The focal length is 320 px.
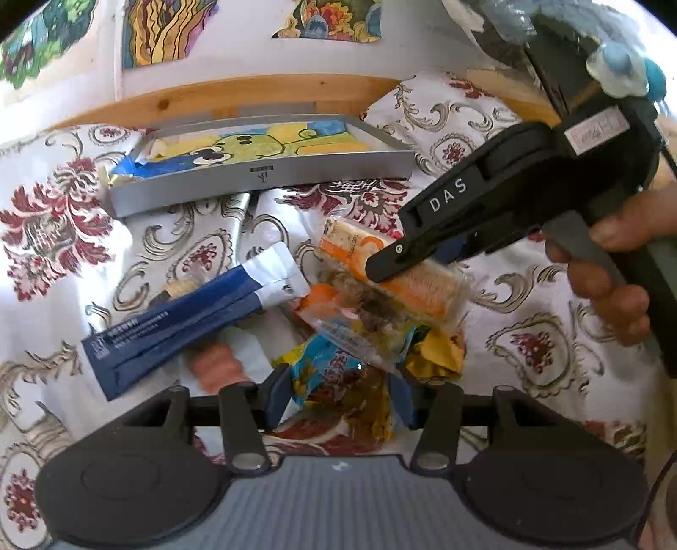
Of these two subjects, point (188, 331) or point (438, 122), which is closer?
point (188, 331)

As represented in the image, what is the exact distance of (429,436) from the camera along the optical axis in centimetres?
6.8

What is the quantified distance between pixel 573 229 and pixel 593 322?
147 millimetres

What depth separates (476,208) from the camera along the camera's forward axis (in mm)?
122

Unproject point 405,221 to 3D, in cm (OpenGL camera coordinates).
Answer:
(3.0, 3.4, -14.5)

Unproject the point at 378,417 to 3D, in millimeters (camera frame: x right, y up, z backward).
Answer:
(19, -63, -149)

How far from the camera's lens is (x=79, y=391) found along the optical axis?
151mm

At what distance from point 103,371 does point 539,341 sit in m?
0.29

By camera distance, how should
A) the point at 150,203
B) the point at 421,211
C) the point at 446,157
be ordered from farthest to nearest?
the point at 446,157
the point at 150,203
the point at 421,211

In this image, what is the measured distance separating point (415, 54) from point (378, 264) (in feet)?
2.20

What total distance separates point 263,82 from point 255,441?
1.809 feet

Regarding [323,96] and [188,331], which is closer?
[188,331]

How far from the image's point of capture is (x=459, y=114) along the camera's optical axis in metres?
0.37

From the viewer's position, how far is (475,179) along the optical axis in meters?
0.11

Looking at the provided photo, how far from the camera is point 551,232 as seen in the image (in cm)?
13.4

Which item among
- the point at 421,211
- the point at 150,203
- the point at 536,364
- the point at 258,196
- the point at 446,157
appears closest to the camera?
the point at 421,211

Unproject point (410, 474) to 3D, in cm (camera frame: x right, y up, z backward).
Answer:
(1.4, -3.7, -5.6)

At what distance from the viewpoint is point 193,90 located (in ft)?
1.29

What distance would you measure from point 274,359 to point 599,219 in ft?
0.70

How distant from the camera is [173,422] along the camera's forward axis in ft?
0.23

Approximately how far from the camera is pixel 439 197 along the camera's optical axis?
12.7cm

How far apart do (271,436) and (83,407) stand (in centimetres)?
13.0
